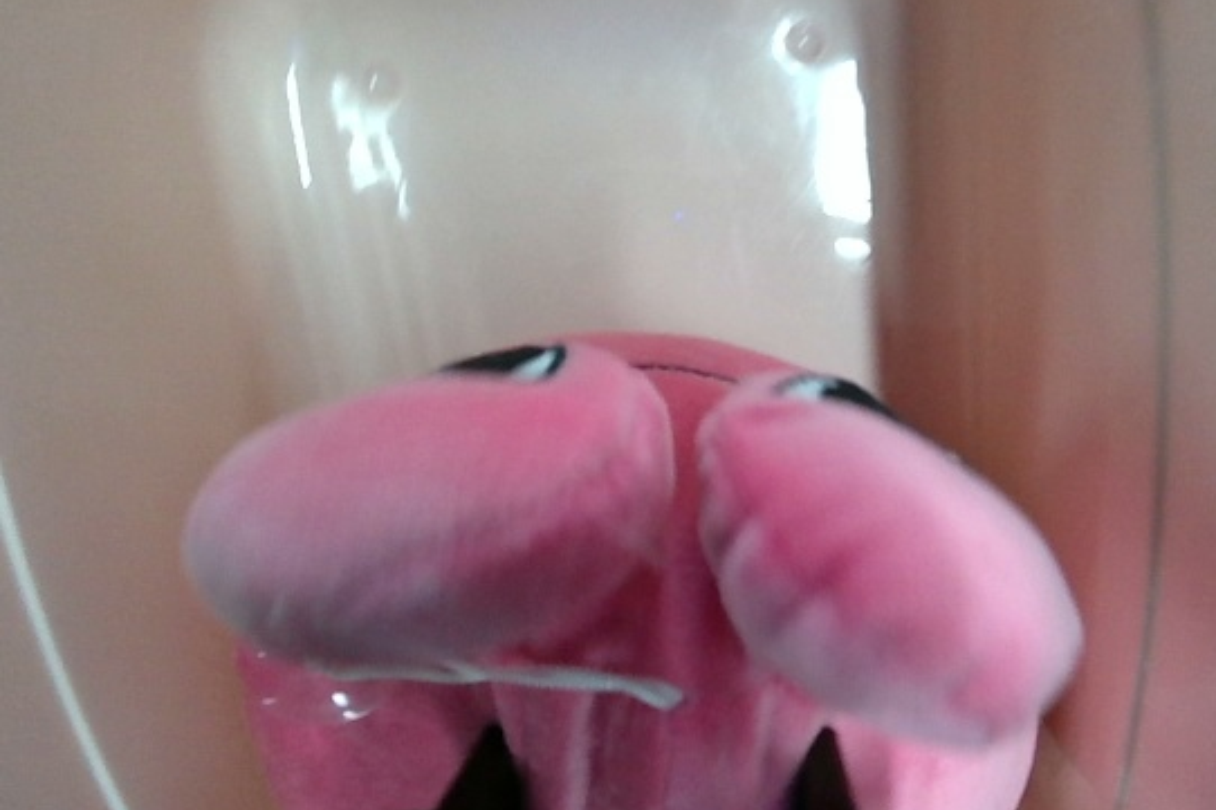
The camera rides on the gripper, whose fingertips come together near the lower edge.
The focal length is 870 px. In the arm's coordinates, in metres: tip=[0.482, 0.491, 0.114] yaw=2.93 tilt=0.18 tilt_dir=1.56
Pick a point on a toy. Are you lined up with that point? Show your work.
Toy: at (656, 553)
Going straight down, the gripper lands at: (666, 777)
Error right in the picture ≈ 0.001 m
Error up in the picture ≈ 0.054 m
Picture right, in the arm's axes = (cos(yaw), sin(yaw)) = (cos(2.93), sin(2.93)) = (-0.978, 0.210)
Picture up, in the arm's axes = (-sin(yaw), cos(yaw)) = (-0.210, -0.978)
Move = error right · picture right + error up · picture up = 0.001 · (-0.978, 0.210) + 0.054 · (-0.210, -0.978) = (-0.012, -0.053) m
Goal = tip + move = (0.482, 0.491) + (-0.012, -0.053) = (0.470, 0.438) m
Distance to move = √((-0.012)² + (-0.053)²) = 0.054 m
Lined up (within 0.02 m)? 0.054 ≥ 0.02, so no
